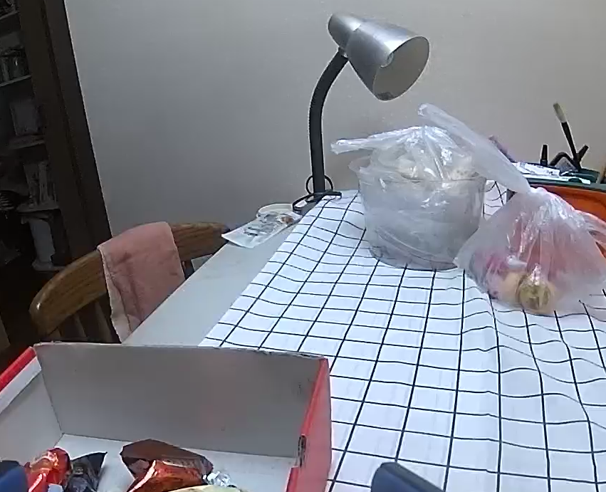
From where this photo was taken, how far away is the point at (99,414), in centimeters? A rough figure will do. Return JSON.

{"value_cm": 46}

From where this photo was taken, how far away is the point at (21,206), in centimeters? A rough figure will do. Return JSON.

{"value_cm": 311}

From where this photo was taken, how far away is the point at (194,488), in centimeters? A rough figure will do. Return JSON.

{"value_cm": 33}

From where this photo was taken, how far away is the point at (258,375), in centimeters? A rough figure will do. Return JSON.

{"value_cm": 42}

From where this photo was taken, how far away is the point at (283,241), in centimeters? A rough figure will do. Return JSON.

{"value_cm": 97}

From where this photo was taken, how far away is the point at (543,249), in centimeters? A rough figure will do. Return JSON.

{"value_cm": 65}

